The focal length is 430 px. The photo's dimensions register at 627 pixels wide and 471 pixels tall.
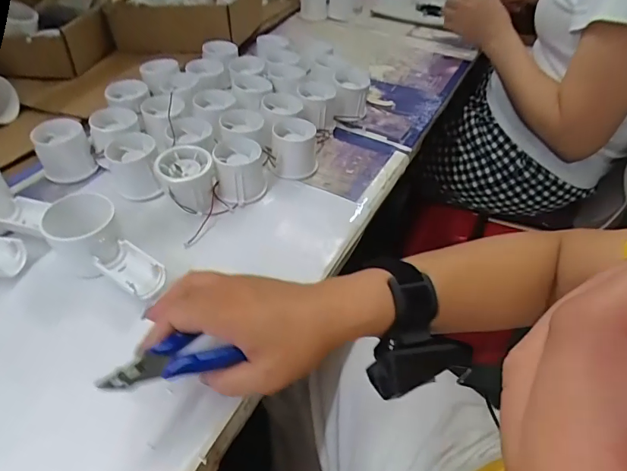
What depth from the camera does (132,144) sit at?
1.519ft

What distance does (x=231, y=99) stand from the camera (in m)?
0.53

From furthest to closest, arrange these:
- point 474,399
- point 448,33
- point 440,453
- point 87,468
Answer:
1. point 448,33
2. point 474,399
3. point 440,453
4. point 87,468

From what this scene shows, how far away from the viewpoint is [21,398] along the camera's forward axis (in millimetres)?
318

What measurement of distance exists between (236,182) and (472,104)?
0.60 metres

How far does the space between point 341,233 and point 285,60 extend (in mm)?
341

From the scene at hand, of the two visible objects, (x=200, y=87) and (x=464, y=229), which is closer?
(x=200, y=87)

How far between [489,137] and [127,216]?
637 mm

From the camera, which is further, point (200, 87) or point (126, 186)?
point (200, 87)

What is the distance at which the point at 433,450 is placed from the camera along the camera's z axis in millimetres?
417

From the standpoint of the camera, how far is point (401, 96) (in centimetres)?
67.0

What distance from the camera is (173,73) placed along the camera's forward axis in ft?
1.82

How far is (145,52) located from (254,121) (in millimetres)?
332

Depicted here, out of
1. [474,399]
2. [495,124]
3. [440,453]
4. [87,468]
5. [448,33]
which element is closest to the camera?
[87,468]

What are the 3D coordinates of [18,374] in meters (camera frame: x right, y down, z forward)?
(-0.228, 0.107, 0.331)

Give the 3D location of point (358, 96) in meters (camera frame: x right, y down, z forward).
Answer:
(0.060, -0.185, 0.573)

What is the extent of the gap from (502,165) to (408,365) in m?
0.59

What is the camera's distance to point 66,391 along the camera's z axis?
322mm

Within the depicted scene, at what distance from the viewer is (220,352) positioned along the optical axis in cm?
27.6

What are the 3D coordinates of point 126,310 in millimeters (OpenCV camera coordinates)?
(-158, 63, 362)

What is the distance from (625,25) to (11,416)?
765mm

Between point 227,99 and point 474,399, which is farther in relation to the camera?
point 227,99

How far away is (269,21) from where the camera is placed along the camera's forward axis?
0.84 meters
